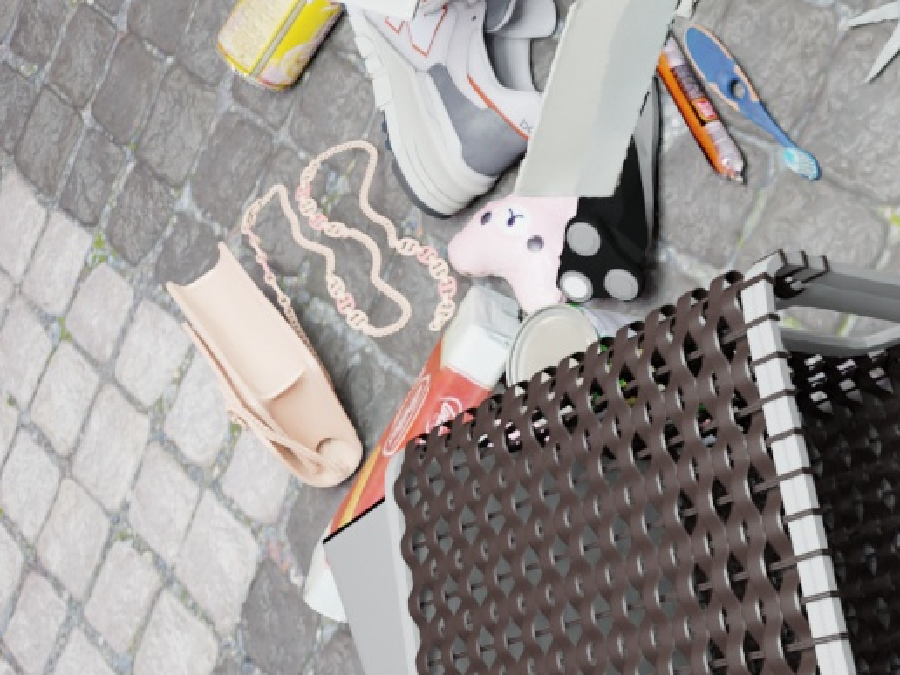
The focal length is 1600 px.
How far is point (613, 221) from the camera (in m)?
0.928
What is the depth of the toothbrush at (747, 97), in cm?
92.3
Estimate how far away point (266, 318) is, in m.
1.032
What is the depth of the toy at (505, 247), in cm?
99.1
